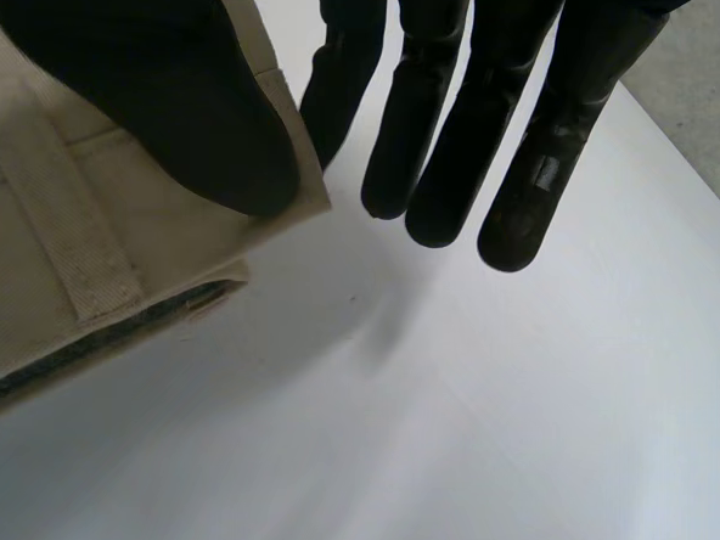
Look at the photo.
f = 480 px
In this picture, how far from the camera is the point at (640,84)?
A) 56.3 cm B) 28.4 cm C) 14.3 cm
A
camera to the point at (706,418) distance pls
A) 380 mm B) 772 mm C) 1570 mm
A
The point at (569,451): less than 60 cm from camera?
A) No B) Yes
B
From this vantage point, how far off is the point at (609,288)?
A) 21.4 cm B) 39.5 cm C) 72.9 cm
B
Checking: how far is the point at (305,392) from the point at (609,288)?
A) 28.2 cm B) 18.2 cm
A
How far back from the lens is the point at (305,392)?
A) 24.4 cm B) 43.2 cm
A
